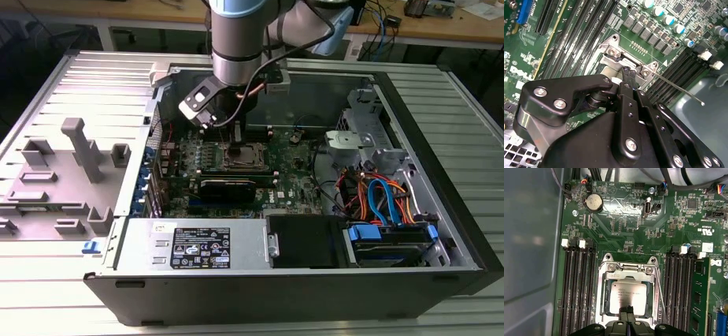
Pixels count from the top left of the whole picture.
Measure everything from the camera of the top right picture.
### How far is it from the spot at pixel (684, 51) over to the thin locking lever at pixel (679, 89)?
5.0 cm

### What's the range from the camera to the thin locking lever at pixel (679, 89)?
17.9 cm

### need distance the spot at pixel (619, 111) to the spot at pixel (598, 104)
3.2 cm

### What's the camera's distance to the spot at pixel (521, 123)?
7.3 cm

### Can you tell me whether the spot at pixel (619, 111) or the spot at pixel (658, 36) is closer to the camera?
the spot at pixel (619, 111)

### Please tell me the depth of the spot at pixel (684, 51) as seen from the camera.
15.4 cm

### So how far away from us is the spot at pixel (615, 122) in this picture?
8.1 cm

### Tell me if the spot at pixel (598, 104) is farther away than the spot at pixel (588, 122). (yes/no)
yes

